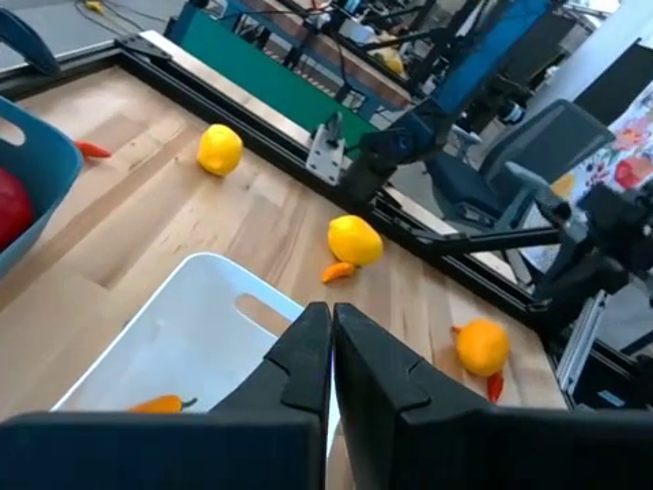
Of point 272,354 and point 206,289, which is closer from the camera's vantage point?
point 272,354

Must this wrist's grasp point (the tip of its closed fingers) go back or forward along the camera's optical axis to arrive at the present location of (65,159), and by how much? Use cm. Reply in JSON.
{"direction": "forward", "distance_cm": 17.1}

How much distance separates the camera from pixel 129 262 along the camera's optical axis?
0.344m

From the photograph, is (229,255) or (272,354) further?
(229,255)

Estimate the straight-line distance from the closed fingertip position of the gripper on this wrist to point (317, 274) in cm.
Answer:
37.5

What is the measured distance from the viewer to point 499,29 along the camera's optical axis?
0.513m

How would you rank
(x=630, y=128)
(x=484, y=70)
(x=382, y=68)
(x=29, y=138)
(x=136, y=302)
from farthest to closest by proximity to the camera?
(x=630, y=128) → (x=382, y=68) → (x=484, y=70) → (x=136, y=302) → (x=29, y=138)

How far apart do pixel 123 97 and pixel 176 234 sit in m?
0.228

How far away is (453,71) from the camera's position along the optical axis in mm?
546

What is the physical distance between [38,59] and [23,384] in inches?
13.53

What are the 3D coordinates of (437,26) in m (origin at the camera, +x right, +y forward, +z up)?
(0.420, 1.718, 0.834)

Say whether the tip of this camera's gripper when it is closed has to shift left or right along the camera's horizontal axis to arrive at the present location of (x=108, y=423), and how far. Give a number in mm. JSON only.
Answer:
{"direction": "left", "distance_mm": 19}

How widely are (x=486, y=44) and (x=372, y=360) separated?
54.5 centimetres

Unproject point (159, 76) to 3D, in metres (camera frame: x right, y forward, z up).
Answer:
(-0.221, 0.569, 0.223)

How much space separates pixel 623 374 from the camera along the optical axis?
74.1 centimetres

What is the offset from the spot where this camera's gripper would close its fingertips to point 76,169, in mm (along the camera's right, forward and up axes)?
(-164, 164, 69)

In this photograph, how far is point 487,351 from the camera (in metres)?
0.501

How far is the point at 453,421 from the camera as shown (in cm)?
4.4

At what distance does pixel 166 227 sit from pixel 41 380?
0.597ft

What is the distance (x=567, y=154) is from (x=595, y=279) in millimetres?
2149

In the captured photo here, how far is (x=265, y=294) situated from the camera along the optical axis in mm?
299

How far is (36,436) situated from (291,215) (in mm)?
512

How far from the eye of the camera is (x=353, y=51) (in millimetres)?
1613

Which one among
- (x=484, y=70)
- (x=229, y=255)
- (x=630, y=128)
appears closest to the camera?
(x=229, y=255)

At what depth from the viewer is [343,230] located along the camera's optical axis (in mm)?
512

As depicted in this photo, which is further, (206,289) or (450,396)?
(206,289)

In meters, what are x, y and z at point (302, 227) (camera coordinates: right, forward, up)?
(-0.030, 0.536, 0.020)
